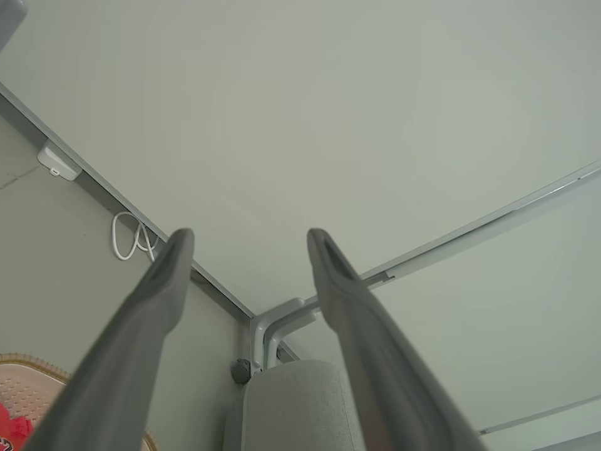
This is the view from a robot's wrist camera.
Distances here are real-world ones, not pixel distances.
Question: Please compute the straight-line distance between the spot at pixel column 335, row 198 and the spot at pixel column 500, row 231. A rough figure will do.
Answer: 43 cm

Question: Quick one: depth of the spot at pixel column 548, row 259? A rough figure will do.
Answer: 94 cm

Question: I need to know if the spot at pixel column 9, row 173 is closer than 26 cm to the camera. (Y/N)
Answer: N

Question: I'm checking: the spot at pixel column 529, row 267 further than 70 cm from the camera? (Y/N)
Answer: Y

